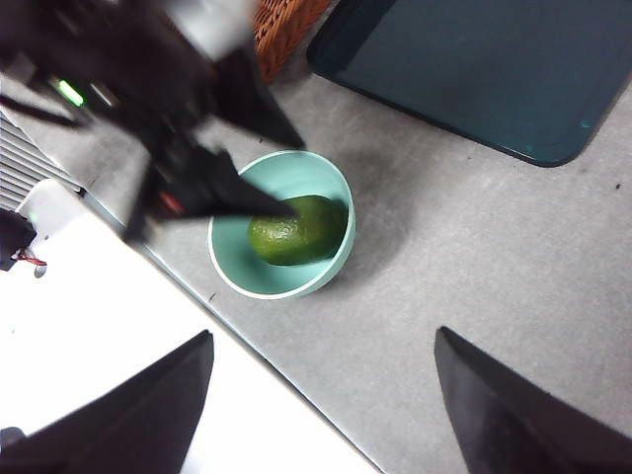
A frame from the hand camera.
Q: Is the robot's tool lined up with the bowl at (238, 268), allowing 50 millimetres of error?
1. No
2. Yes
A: 1
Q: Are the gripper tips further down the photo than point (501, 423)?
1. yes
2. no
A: 2
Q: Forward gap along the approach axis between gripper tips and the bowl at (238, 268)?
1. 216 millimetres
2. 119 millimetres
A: 1
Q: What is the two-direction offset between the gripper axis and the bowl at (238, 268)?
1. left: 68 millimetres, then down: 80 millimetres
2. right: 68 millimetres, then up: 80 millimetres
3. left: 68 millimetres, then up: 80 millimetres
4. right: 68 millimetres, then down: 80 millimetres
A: 1
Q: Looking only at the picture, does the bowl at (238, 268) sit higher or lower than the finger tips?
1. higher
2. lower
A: 1
